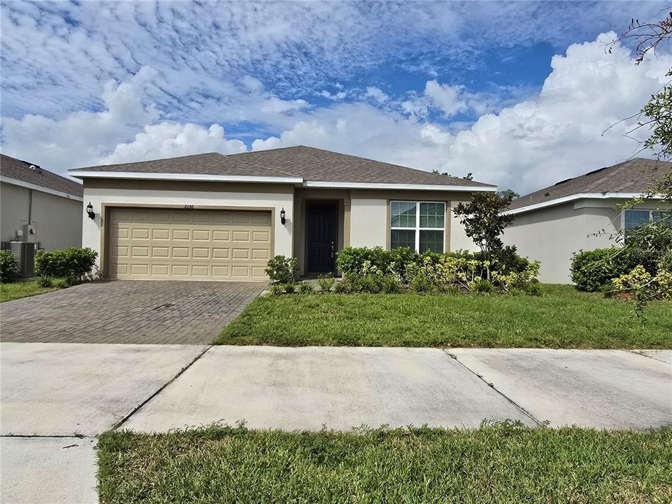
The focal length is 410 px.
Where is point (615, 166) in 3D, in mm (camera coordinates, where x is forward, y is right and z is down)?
(15656, 10719, -3280)

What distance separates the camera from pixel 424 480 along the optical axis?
255 cm

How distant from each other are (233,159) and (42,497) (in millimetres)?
13760

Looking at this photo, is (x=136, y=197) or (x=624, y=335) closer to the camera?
(x=624, y=335)

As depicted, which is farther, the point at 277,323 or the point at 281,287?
the point at 281,287

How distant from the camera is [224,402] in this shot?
12.5 ft

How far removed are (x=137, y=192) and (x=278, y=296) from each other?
21.4 ft

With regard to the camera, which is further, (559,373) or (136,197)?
(136,197)

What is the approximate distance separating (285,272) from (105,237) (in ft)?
19.2

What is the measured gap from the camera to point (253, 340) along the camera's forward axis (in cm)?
609

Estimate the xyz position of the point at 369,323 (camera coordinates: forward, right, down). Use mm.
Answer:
(7047, 583, 1239)

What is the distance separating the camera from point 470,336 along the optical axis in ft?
20.9

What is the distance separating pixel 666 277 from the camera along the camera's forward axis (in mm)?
2893

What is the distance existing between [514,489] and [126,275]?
12939 millimetres

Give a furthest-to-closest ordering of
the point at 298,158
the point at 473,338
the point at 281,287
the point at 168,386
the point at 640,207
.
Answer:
1. the point at 298,158
2. the point at 281,287
3. the point at 473,338
4. the point at 168,386
5. the point at 640,207

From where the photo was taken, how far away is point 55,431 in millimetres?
3199

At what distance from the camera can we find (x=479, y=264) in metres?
11.4

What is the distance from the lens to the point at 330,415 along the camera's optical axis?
3.58 meters

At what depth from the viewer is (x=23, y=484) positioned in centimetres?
255

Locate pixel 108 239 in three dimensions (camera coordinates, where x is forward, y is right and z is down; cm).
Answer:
(1283, -714, -38)

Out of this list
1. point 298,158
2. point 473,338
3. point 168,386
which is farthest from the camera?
point 298,158

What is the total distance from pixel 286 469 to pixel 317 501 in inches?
14.8

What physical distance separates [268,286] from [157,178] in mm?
4810
